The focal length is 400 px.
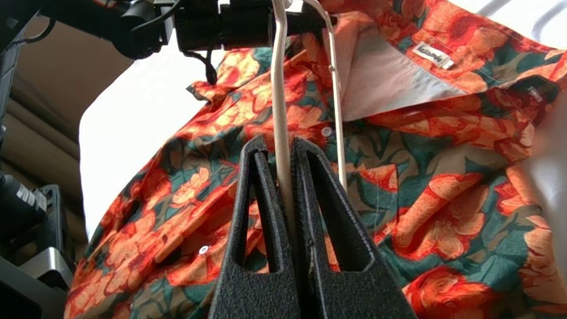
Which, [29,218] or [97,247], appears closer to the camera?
[97,247]

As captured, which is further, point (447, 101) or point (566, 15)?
point (566, 15)

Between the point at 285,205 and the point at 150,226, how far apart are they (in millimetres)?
476

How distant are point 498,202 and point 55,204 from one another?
0.735 metres

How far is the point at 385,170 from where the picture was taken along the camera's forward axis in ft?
1.300

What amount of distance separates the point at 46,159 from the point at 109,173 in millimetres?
943

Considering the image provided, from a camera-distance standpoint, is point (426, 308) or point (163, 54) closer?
point (426, 308)

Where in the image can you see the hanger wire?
[280, 66]

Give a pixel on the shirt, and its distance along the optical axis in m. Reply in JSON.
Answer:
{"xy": [443, 189], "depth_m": 0.331}

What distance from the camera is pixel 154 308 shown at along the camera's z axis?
407 millimetres

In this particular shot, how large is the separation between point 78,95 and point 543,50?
151.2cm

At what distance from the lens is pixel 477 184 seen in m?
0.337

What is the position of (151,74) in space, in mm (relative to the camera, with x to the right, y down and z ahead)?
(-272, -174, 795)

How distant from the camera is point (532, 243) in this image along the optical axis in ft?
0.856

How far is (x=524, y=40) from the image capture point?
406mm

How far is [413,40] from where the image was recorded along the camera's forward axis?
1.585ft

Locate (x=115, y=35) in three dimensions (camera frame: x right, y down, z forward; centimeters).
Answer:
(-20.7, -15.2, 47.3)

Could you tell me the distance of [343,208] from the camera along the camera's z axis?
97 millimetres

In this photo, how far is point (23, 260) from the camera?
0.649m
